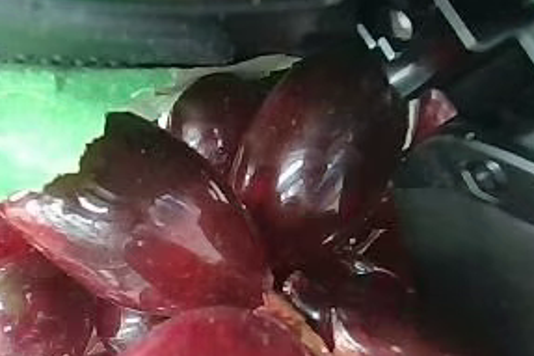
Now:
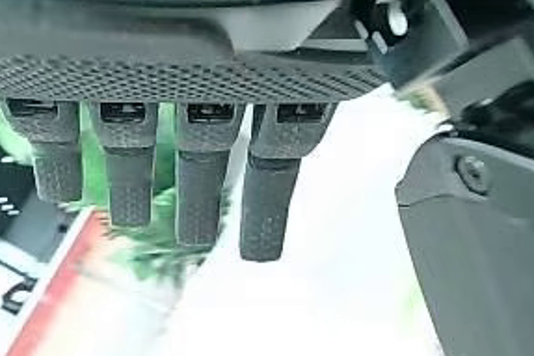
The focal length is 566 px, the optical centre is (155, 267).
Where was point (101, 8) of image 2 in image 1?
on the gripper
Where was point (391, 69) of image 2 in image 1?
on the gripper
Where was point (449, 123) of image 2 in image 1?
on the gripper
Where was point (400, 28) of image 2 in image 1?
on the gripper
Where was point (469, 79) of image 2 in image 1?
on the gripper
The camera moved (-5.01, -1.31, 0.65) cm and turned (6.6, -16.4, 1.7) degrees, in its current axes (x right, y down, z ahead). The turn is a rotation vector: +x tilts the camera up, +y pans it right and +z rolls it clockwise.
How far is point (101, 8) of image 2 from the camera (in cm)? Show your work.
Same point in image 1: it moves with the camera, so can't triangulate
Depth by eye ≈ 5.4 cm
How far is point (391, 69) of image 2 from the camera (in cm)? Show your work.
Same point in image 1: it moves with the camera, so can't triangulate
Depth by eye ≈ 6.4 cm
